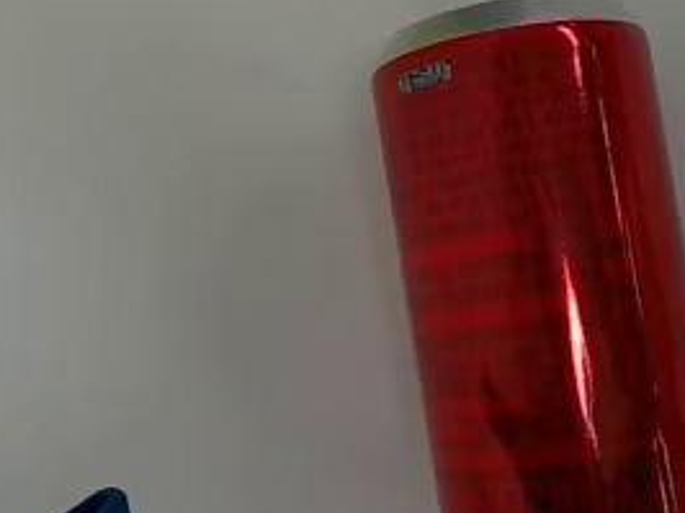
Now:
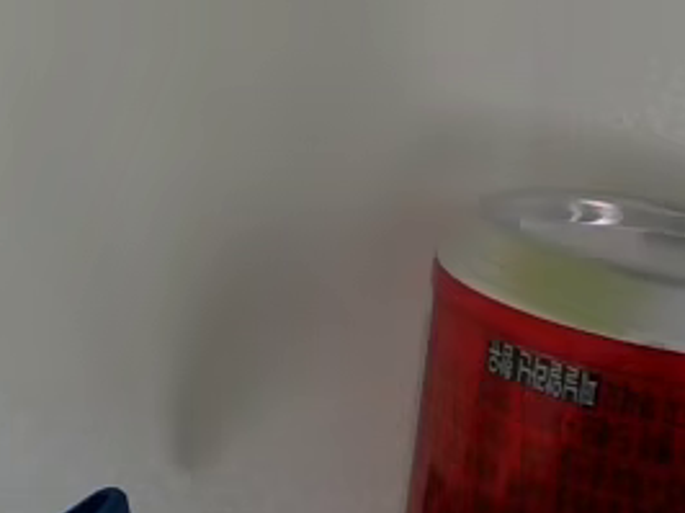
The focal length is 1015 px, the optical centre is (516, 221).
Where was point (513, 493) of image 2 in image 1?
[430, 148]
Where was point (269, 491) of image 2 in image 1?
[333, 325]
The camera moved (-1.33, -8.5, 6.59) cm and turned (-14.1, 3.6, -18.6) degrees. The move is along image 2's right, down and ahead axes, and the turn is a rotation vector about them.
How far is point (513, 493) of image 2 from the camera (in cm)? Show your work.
Same point in image 1: (430, 148)
Lens distortion: small
With the camera's turn undone = (430, 148) rotated by (14.1, -3.6, 18.6) degrees = (431, -146)
Disparity in y = -146 − 493 = -639 px
Pixels from centre = -146 − 221 = -367 px
Depth = (focal length × move down − pixels from centre × move ahead) ÷ disparity = (1015 × (-8.5) − (-367) × 6.59) ÷ (-639) = (-8627.5 − (-2418.53)) ÷ (-639) = -6208.97 ÷ (-639) = 9.7 cm
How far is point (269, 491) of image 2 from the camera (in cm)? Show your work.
Same point in image 1: (333, 325)
Lens distortion: small
With the camera's turn undone = (333, 325) rotated by (14.1, -3.6, 18.6) degrees = (281, 1)
Disparity in y = 1 − 491 = -490 px
Pixels from centre = 1 − 221 = -220 px
Depth = (focal length × move down − pixels from centre × move ahead) ÷ disparity = (1015 × (-8.5) − (-220) × 6.59) ÷ (-490) = (-8627.5 − (-1449.8)) ÷ (-490) = -7177.7 ÷ (-490) = 14.6 cm
